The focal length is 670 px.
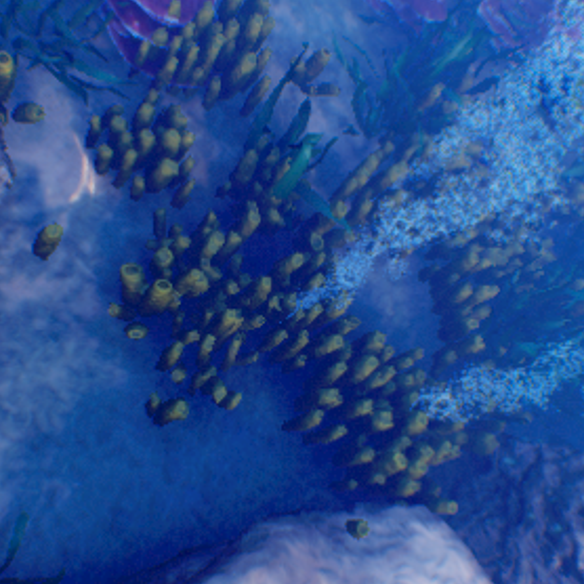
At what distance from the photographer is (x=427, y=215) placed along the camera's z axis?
7817 millimetres

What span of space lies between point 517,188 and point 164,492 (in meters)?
5.95

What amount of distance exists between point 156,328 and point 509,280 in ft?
12.6

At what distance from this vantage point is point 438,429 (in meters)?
6.33

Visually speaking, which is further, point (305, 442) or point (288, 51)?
point (288, 51)

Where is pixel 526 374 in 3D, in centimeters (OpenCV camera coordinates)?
(243, 89, 706)

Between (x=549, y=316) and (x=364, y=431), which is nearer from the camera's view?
(x=364, y=431)

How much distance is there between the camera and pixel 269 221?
20.0 feet

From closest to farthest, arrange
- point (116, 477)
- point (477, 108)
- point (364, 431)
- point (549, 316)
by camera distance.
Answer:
1. point (116, 477)
2. point (364, 431)
3. point (549, 316)
4. point (477, 108)

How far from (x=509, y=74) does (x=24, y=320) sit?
6.74 meters

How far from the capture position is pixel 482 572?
5.67 metres

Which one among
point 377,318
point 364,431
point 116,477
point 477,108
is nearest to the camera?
point 116,477

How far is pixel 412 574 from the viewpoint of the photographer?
17.1 feet

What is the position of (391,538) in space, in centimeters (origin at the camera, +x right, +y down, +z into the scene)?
(81, 202, 541)

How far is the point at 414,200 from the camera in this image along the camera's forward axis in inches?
285

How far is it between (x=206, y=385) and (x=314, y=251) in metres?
1.67

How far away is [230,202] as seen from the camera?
21.3ft

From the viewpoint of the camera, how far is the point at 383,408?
5747 mm

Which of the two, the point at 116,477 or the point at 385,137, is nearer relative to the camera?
the point at 116,477

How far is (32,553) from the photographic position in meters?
4.56

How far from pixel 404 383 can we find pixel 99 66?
4.06m

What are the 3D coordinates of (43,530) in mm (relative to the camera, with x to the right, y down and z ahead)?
(-1783, 1715, 4655)

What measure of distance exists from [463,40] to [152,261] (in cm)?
412
